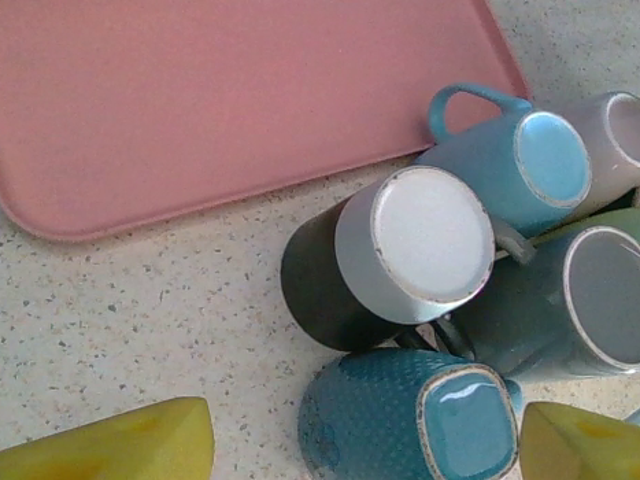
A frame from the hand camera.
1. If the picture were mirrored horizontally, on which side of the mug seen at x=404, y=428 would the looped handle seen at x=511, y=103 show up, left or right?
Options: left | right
left
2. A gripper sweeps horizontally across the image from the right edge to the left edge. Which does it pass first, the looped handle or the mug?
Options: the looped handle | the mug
the looped handle
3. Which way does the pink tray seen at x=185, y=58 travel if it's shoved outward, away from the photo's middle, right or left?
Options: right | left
left
